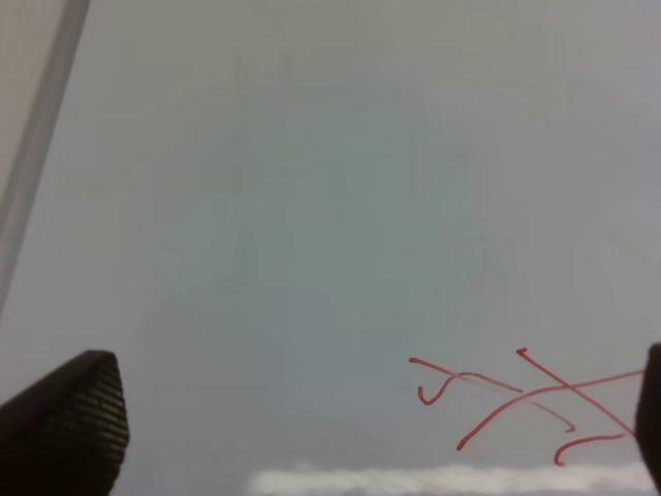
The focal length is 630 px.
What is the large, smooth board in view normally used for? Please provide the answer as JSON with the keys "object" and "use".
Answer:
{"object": "whiteboard", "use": "writing and drawing with erasable markers"}
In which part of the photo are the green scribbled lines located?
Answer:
The scribbled lines are red, at the lower right.
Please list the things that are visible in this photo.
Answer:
Whiteboard, marker strokes, dark gripper fingers
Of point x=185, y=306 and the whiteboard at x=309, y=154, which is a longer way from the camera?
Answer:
The whiteboard at x=309, y=154
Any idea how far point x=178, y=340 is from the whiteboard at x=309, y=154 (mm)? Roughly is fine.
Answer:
161 millimeters
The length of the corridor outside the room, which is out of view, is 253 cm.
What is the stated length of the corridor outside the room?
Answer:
253 cm
